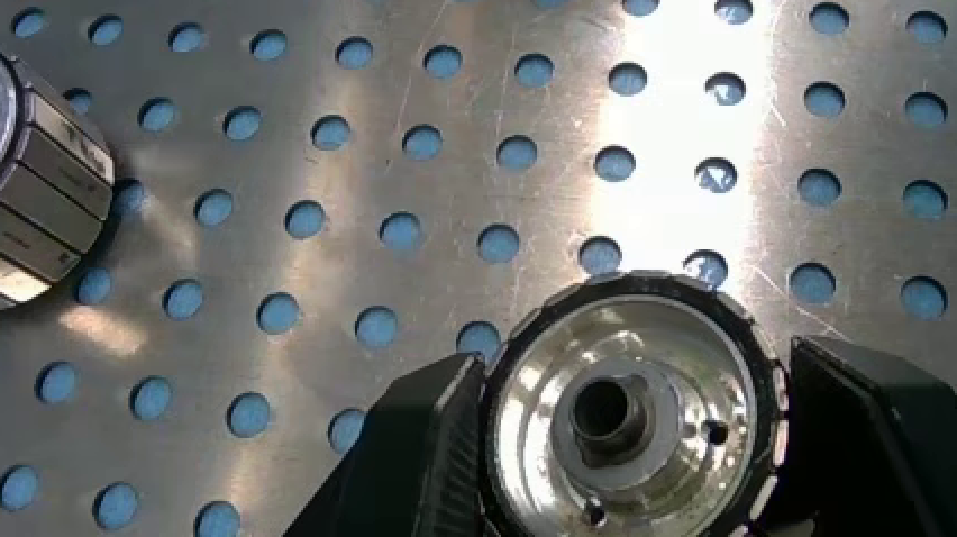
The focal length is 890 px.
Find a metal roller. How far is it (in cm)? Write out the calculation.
Location: (636, 412)
Endpoints: (485, 454), (786, 445)
Apparent size = √((786 − 485)² + (454 − 445)²) = 301 px
Actual size ≈ 3.4 cm
Distance from the camera = focal length × actual size / apparent size = 890 × 3.4 / 301 = 10.1 cm
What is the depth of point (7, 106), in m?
0.124
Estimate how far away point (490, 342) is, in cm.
12.8
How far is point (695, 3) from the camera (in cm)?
14.7
